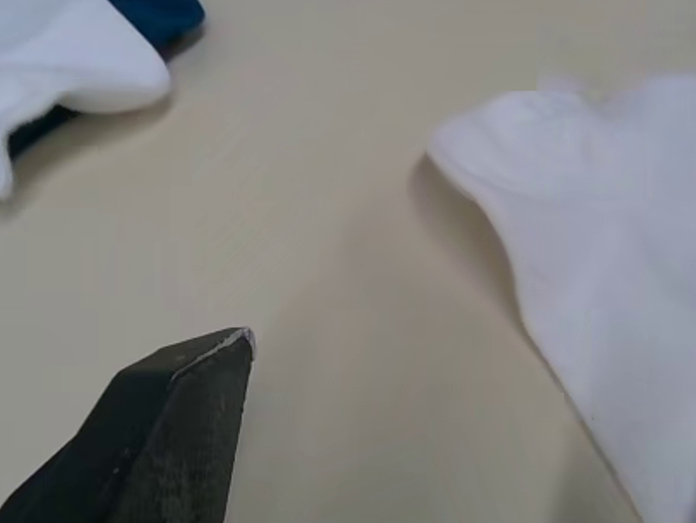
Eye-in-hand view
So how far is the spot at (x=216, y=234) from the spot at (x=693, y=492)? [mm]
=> 130 mm.
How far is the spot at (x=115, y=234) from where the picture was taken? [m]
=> 0.185 m.
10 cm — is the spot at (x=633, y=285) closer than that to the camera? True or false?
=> False.
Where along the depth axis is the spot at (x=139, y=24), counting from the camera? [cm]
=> 23.4 cm.
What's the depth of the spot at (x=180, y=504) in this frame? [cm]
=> 7.4 cm.
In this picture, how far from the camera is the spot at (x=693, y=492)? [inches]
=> 5.2 in.
